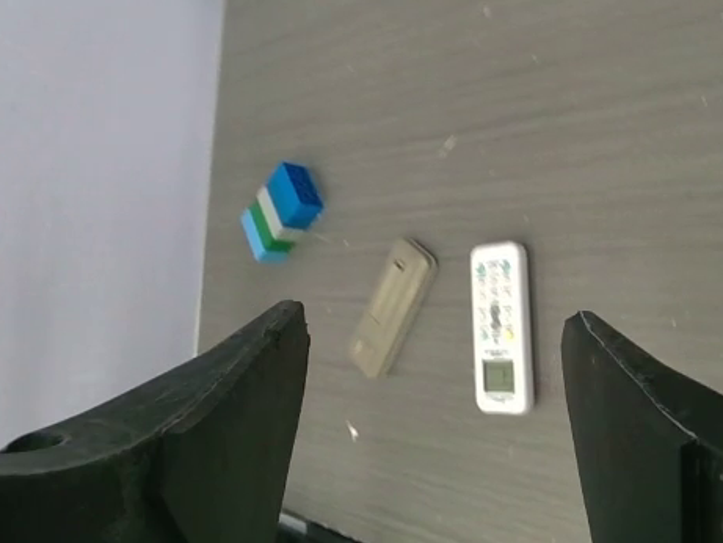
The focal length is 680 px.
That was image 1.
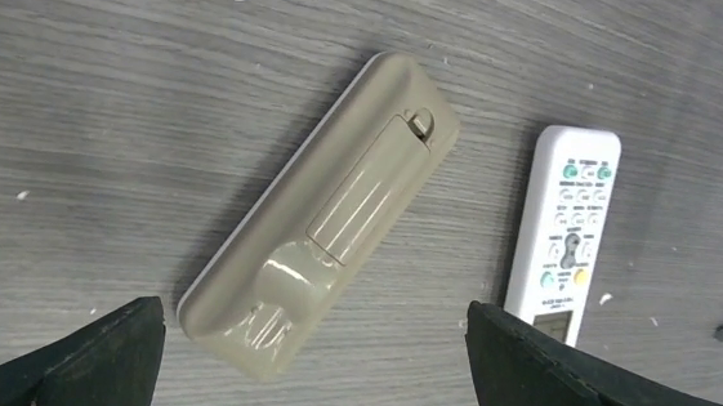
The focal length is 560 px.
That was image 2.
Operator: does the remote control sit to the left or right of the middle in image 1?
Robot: Right.
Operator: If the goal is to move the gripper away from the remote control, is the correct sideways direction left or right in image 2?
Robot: Left.
